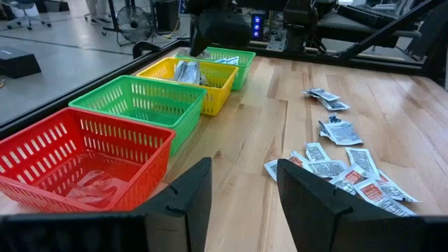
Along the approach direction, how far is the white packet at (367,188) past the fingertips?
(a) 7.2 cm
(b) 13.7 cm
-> (b) 13.7 cm
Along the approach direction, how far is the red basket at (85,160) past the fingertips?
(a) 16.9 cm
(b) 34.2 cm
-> (a) 16.9 cm
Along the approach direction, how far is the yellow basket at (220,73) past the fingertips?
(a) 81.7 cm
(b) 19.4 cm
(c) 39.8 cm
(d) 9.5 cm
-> (c) 39.8 cm
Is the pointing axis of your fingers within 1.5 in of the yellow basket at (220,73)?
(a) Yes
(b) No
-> (a) Yes
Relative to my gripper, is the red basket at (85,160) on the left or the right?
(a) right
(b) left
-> (b) left
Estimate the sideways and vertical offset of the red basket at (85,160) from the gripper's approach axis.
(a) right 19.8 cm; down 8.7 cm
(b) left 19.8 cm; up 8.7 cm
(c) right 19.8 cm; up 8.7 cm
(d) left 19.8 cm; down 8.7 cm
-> (d) left 19.8 cm; down 8.7 cm
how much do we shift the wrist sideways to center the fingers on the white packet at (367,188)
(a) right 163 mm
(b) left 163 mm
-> (a) right 163 mm
